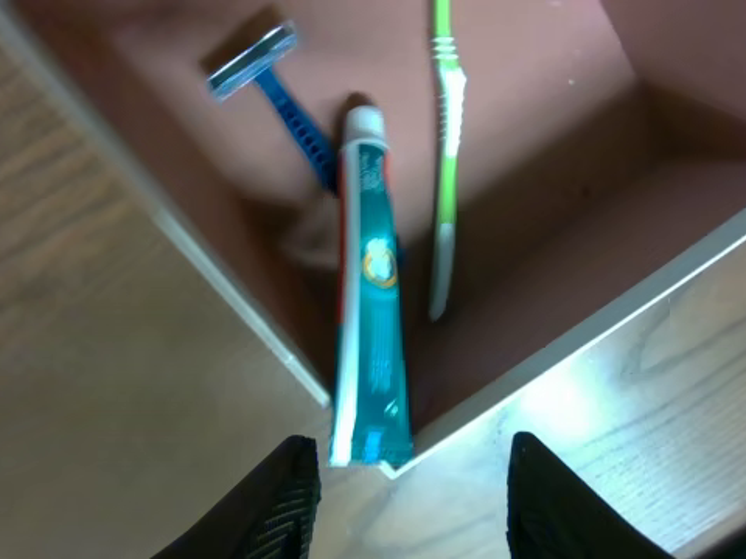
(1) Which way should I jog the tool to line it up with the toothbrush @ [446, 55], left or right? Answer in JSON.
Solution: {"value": "right"}
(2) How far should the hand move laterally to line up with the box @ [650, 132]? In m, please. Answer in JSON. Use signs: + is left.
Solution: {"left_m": -0.124}
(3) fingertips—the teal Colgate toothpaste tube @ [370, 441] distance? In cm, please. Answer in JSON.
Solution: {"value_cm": 7.6}
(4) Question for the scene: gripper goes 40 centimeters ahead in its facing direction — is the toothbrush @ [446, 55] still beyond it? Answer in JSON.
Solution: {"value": false}
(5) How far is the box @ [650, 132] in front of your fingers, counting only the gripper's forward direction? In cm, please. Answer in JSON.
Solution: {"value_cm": 18.4}
